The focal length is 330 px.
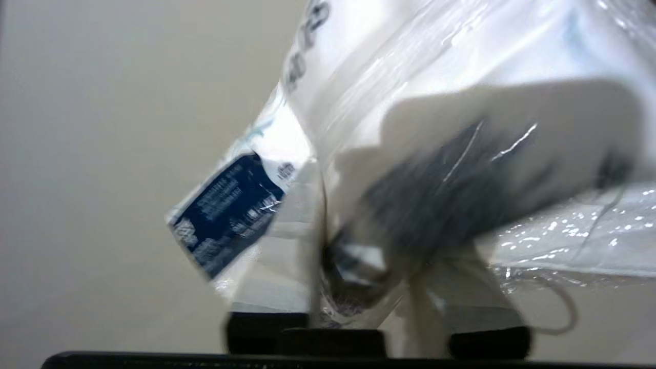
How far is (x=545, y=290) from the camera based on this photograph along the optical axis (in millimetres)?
340

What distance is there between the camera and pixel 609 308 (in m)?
0.323

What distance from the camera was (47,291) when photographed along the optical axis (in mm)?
297

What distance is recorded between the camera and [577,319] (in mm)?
334

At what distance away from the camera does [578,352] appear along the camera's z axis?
0.338 metres

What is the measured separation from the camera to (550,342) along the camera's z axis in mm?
346

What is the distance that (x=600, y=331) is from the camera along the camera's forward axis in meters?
0.329

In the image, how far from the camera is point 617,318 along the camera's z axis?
32.2cm
